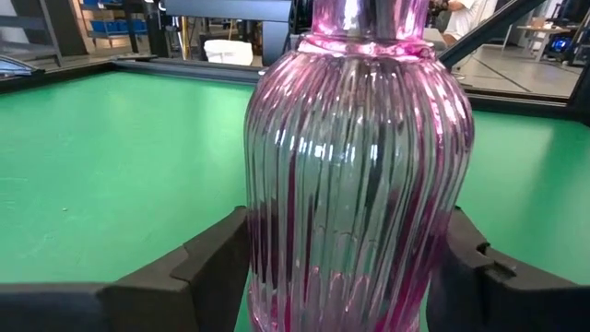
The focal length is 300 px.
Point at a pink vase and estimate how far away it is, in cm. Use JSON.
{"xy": [359, 128], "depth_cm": 6.6}
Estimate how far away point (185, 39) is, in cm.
94.7
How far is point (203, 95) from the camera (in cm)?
41.4
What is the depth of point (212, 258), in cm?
6.8
